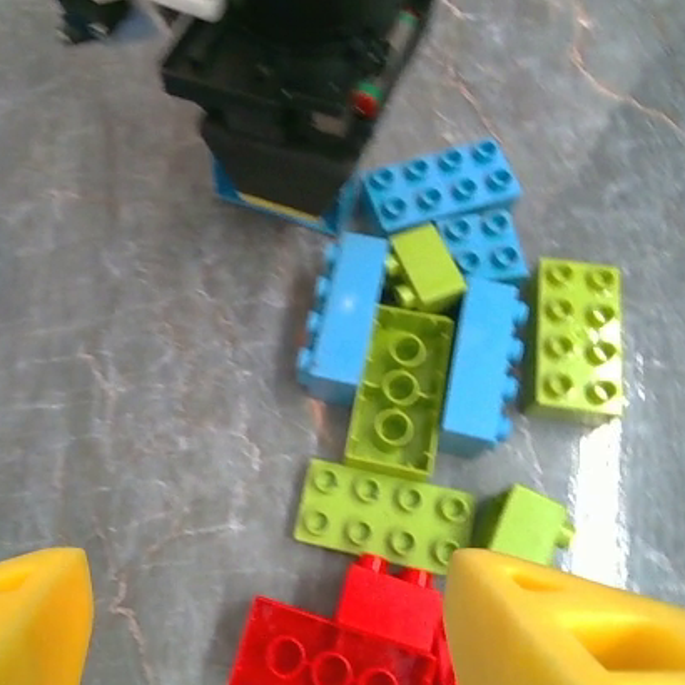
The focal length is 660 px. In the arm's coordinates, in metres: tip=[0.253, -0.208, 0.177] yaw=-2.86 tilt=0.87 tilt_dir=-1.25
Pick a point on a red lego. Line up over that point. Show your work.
Red lego: at (338, 677)
Going straight down, the gripper lands at: (290, 604)
Error right in the image ≈ 0.015 m
Error up in the image ≈ -0.023 m
Image right, in the arm's axes = (cos(yaw), sin(yaw)) = (cos(-2.86), sin(-2.86)) = (-0.961, -0.278)
Image up, in the arm's axes = (-sin(yaw), cos(yaw)) = (0.278, -0.961)
Move = error right × image right + error up × image up = 0.015 × (-0.961, -0.278) + (-0.023) × (0.278, -0.961) = (-0.021, 0.018) m
Target = tip + move = (0.253, -0.208) + (-0.021, 0.018) = (0.232, -0.190) m
Length of the move = √((-0.021)² + 0.018²) = 0.028 m
Lined up before moving (within 0.02 m)? 0.028 ≥ 0.02, so no
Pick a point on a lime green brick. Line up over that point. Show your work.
Lime green brick: at (405, 522)
Going straight down, the gripper lands at: (290, 604)
Error right in the image ≈ 0.043 m
Error up in the image ≈ 0.028 m
Image right, in the arm's axes = (cos(yaw), sin(yaw)) = (cos(-2.86), sin(-2.86)) = (-0.961, -0.278)
Image up, in the arm's axes = (-sin(yaw), cos(yaw)) = (0.278, -0.961)
Move = error right × image right + error up × image up = 0.043 × (-0.961, -0.278) + 0.028 × (0.278, -0.961) = (-0.034, -0.039) m
Target = tip + move = (0.253, -0.208) + (-0.034, -0.039) = (0.219, -0.247) m
Length of the move = √((-0.034)² + (-0.039)²) = 0.052 m
Lined up before moving (within 0.02 m)? 0.052 ≥ 0.02, so no
